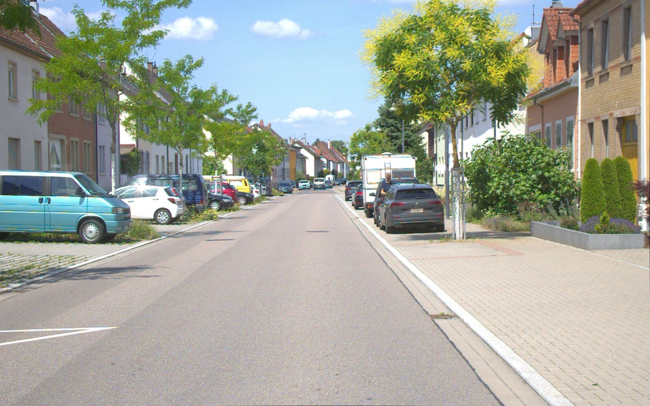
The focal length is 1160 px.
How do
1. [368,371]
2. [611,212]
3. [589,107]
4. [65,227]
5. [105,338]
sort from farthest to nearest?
[589,107], [65,227], [611,212], [105,338], [368,371]

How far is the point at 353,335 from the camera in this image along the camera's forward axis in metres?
11.7

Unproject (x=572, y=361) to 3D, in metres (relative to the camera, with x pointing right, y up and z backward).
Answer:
(2.12, -1.37, -9.82)

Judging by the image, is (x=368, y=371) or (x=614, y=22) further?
(x=614, y=22)

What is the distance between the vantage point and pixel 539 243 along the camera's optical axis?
86.6ft

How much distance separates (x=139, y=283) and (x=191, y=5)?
16.6 m

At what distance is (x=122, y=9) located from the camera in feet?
112

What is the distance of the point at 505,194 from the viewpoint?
39.0m

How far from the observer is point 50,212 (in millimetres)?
30110

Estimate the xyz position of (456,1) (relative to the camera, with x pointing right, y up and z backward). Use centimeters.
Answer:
(320, 471, -2779)

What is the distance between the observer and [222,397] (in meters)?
8.41

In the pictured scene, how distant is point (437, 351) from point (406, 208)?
76.5ft

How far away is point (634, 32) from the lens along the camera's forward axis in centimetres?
3162

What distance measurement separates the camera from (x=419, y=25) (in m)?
28.5

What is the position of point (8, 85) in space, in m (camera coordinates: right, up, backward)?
(-12.20, 4.37, -45.10)

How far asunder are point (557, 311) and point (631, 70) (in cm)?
2022

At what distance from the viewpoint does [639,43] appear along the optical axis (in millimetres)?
31633

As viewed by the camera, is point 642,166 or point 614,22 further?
point 614,22

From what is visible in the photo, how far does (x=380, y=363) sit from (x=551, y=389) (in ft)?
6.07

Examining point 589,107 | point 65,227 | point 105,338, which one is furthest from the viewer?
point 589,107

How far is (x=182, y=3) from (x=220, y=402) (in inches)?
1032

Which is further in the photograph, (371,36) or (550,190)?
(550,190)

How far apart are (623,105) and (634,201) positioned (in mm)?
5503
